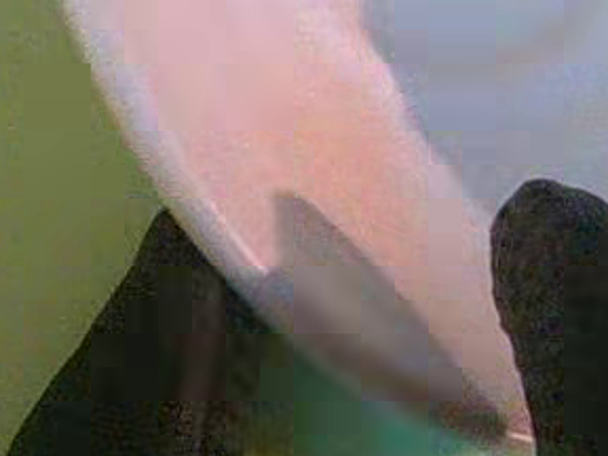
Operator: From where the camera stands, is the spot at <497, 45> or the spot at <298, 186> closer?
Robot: the spot at <298, 186>
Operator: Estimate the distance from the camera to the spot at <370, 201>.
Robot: 10 cm
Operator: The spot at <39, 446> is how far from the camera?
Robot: 7 cm
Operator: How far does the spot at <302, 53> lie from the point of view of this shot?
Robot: 11 cm
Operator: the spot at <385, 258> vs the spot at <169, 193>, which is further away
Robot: the spot at <385, 258>
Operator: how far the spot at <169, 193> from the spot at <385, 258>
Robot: 3 cm
